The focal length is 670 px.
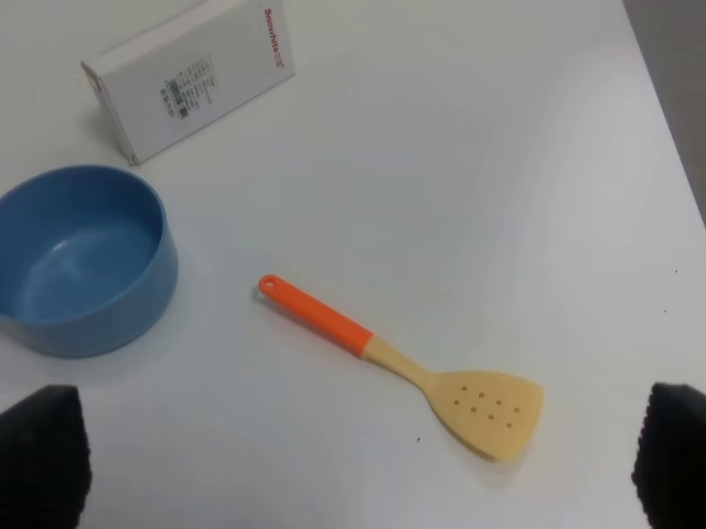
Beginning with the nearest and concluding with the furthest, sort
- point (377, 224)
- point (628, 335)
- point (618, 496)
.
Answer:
1. point (618, 496)
2. point (628, 335)
3. point (377, 224)

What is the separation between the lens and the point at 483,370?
0.390 meters

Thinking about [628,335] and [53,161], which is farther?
[53,161]

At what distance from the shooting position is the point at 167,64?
0.461 metres

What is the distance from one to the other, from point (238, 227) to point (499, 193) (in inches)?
7.21

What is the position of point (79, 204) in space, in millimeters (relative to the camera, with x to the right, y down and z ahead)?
(-177, -39, 437)

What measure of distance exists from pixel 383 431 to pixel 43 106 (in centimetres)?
37.7

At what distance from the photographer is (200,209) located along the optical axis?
47.0cm

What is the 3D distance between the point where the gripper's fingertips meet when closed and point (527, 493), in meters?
0.264

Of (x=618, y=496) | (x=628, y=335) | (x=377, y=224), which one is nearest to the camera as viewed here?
(x=618, y=496)

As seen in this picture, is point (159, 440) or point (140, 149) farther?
point (140, 149)

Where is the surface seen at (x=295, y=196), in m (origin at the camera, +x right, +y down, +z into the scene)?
(-0.043, -0.048, 0.475)

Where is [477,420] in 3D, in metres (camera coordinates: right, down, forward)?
(0.067, 0.085, 0.369)

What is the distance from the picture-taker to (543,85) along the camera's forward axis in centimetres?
53.9

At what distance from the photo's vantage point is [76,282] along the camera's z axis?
431 mm

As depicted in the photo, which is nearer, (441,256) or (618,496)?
(618,496)

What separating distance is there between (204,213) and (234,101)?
0.103 meters

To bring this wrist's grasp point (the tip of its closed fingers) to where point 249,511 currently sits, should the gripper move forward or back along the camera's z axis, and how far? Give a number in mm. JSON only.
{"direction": "forward", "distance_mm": 229}

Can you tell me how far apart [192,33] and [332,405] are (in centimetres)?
26.8

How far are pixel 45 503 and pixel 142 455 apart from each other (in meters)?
0.281

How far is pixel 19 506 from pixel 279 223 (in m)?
0.372

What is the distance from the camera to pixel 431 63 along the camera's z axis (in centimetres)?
55.8

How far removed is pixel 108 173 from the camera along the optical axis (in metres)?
0.419

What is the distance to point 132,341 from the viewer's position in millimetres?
408

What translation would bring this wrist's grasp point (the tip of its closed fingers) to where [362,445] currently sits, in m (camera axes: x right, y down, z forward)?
(0.001, 0.069, 0.248)

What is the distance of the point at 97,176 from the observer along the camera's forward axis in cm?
42.2

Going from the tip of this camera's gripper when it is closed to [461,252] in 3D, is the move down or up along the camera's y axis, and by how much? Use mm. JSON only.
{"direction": "up", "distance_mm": 38}
